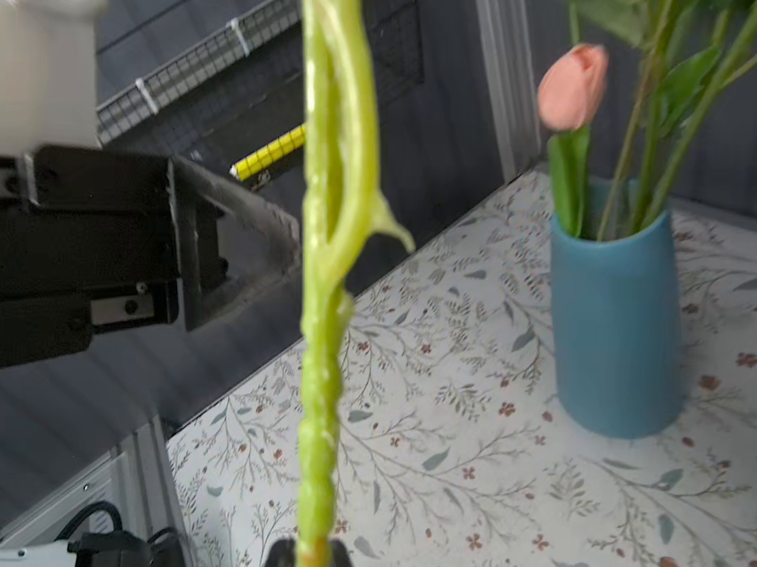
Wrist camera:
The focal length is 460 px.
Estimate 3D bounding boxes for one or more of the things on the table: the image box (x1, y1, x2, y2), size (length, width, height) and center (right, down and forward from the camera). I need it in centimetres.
- blue vase: [551, 211, 683, 439], [8.8, 3.7, 20.7], [19.0, 5.6, 40.1] cm

